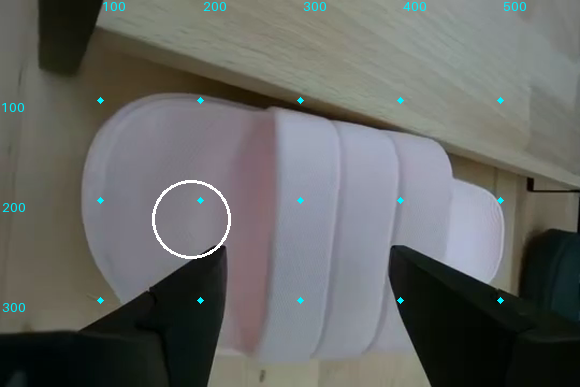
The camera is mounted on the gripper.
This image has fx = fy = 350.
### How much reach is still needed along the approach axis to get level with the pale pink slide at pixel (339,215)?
14mm

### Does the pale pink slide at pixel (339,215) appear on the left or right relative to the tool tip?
right

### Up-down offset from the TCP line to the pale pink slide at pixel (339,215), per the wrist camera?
8mm up

